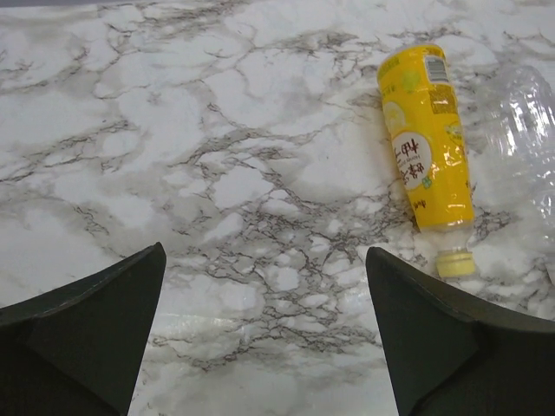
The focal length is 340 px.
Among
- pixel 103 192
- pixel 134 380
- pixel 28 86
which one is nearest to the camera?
pixel 134 380

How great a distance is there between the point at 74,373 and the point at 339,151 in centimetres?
31.3

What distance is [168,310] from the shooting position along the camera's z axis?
286mm

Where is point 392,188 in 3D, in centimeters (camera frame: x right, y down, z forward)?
(11.5, -2.4, 34.8)

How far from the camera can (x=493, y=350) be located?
68 millimetres

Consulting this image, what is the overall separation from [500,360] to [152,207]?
298 mm

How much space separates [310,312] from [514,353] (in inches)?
9.61

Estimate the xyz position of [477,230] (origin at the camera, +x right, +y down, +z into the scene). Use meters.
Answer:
(0.200, 0.019, 0.343)

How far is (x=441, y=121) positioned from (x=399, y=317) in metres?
0.244

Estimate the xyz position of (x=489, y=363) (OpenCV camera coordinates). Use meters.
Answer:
(0.044, 0.032, 0.070)

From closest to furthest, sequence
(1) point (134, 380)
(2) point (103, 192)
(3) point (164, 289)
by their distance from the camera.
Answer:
1. (1) point (134, 380)
2. (3) point (164, 289)
3. (2) point (103, 192)

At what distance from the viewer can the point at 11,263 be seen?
11.20 inches

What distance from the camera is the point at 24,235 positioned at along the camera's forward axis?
293 mm

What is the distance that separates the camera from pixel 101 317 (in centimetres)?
9.7

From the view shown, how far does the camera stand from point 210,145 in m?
0.342

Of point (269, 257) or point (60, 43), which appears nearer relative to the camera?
point (269, 257)

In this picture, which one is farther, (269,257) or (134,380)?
(269,257)

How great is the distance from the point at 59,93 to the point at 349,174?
0.309 meters

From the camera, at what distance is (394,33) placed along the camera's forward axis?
423 millimetres

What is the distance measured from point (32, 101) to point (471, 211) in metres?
0.434

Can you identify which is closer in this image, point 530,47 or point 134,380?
point 134,380

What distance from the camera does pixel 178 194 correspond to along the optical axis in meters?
0.321

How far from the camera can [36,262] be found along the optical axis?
0.942 ft
